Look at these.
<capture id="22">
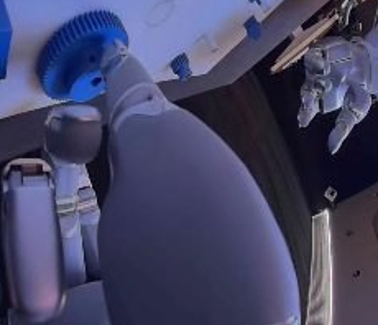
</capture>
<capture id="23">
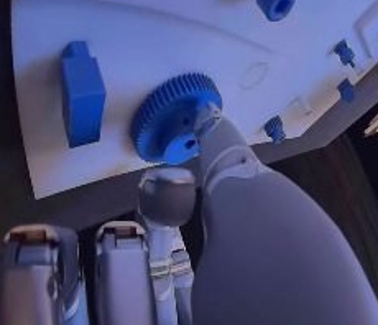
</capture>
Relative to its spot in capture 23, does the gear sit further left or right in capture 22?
left
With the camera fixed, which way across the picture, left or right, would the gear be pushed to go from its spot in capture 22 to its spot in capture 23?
right
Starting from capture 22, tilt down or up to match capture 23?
up
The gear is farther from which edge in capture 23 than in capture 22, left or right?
left
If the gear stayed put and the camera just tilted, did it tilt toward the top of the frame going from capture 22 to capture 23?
yes
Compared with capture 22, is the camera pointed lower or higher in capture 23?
higher
